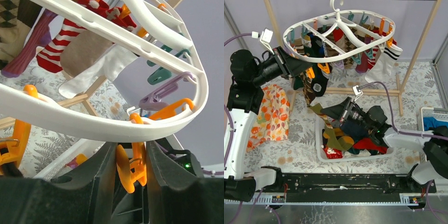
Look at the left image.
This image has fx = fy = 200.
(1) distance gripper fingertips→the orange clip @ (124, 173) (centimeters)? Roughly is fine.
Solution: 3
